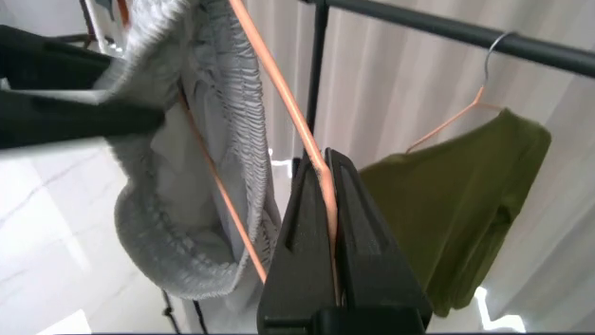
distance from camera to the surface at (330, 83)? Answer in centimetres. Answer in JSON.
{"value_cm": 148.3}
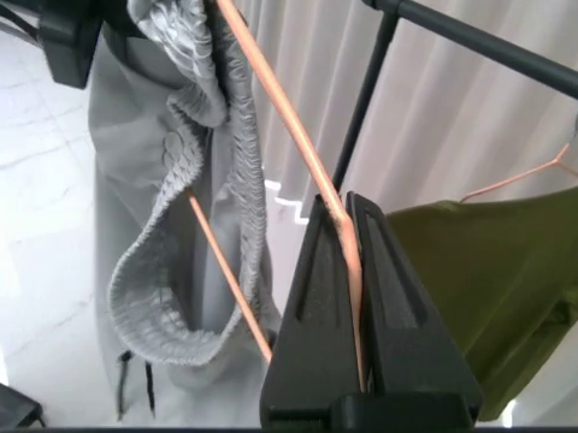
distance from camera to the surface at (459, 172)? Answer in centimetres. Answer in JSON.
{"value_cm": 125.1}
